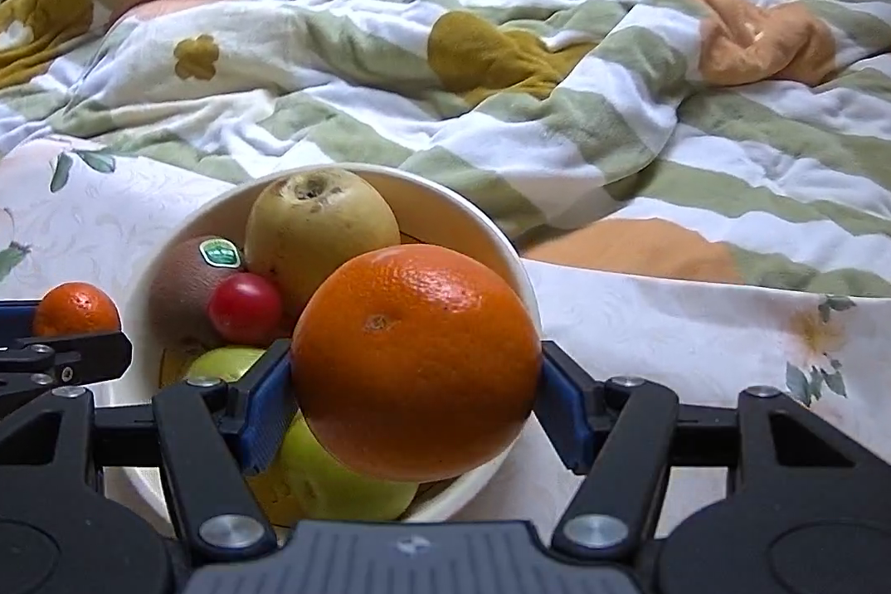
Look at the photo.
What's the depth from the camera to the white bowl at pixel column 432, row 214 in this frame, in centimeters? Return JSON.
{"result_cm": 30.5}
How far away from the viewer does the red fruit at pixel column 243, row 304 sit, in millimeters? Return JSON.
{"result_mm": 245}
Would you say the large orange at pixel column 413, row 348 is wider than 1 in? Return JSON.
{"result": true}
